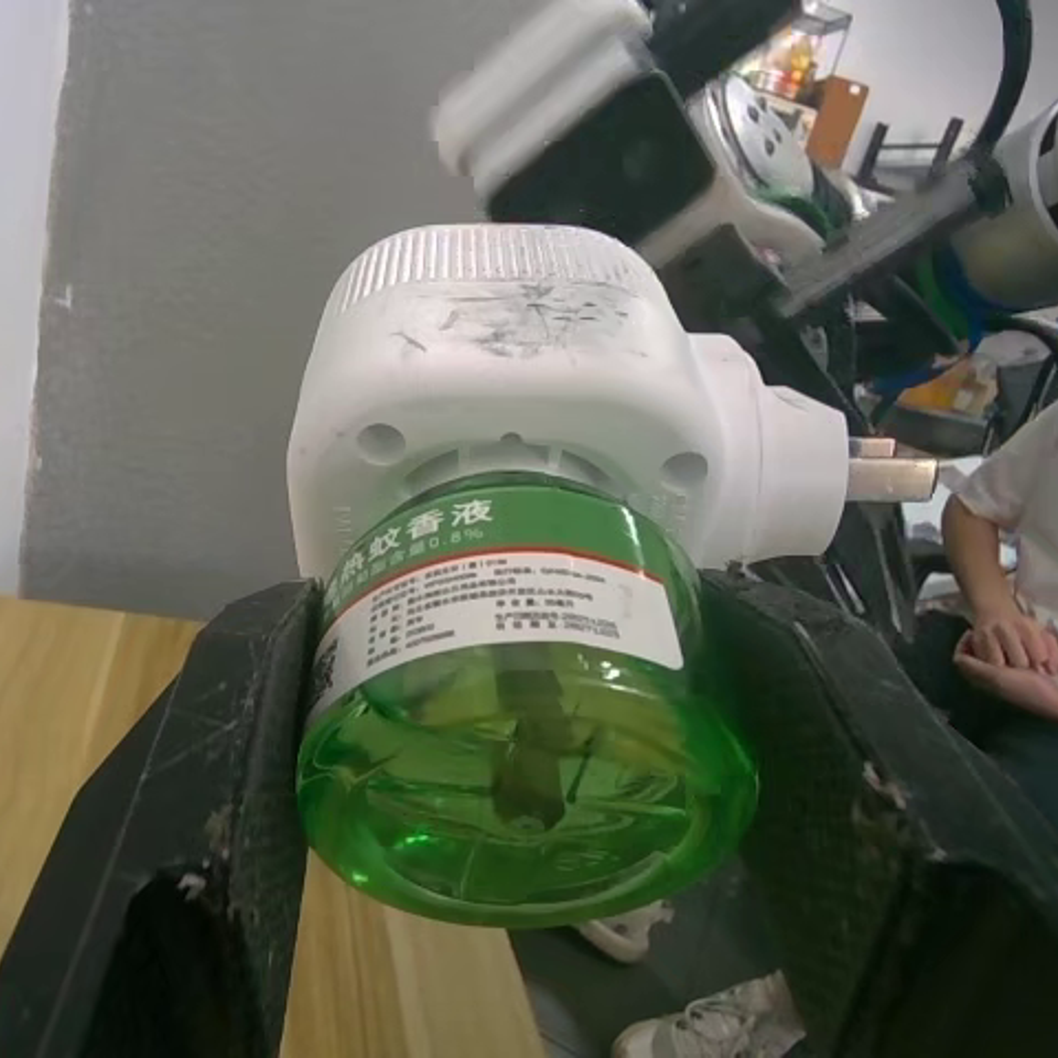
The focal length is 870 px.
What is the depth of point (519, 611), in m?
0.073
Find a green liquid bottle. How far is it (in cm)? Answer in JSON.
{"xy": [523, 759], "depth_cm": 7.3}
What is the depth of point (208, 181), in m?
0.559
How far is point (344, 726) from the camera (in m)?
0.073
